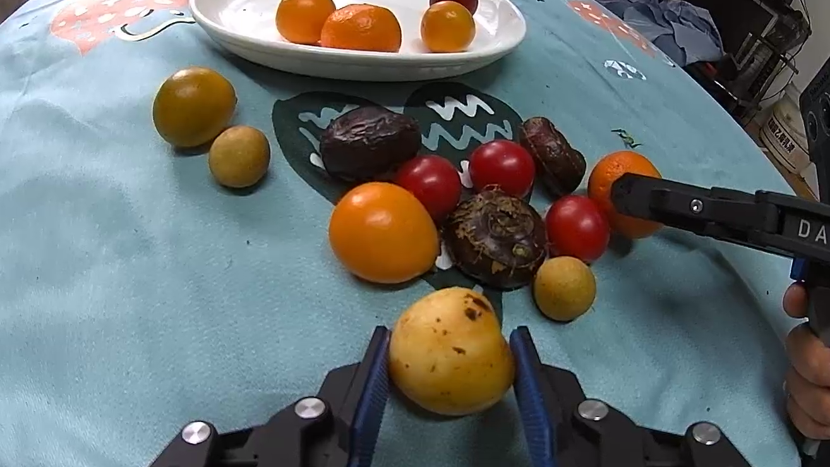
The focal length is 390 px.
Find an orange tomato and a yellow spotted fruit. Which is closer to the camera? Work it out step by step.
Orange tomato: pixel (383, 231), depth ≈ 12.5 cm
Yellow spotted fruit: pixel (451, 352), depth ≈ 10.0 cm
Depths: 10.0 < 12.5
Closer: yellow spotted fruit
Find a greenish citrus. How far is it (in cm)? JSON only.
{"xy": [194, 106], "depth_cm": 13.7}
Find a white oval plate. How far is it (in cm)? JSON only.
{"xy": [228, 16], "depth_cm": 21.9}
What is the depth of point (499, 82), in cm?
25.9
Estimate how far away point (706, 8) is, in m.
1.066
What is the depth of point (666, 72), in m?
0.404
